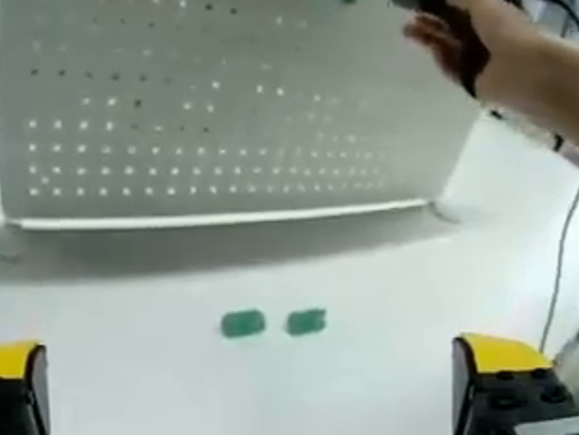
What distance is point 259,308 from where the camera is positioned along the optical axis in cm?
40.4

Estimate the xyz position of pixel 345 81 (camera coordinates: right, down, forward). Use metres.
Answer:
(0.070, -0.162, 0.460)

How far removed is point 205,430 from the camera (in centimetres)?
27.6

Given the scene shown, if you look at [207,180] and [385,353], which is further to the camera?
[207,180]

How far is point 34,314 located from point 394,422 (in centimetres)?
33.9

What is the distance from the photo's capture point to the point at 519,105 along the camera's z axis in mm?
232

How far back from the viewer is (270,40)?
1.246ft

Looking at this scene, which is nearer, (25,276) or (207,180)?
(25,276)

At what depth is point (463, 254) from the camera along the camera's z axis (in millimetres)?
616

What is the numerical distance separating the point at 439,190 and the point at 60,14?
2.267 ft

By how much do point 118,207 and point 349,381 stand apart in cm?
30.4

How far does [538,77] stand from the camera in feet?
0.69

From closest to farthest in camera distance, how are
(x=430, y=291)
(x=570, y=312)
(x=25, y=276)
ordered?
(x=25, y=276) < (x=430, y=291) < (x=570, y=312)

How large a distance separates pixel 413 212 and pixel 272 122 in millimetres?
354

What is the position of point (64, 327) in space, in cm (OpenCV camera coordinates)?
(-19.3, 10.4, 30.3)

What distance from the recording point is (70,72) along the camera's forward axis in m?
0.30

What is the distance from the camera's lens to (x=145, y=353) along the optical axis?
31.5 centimetres
